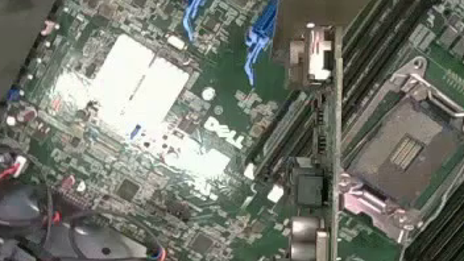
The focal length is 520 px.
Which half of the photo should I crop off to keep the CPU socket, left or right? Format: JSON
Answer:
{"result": "left"}
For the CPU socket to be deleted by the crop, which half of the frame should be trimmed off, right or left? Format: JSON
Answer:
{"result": "right"}
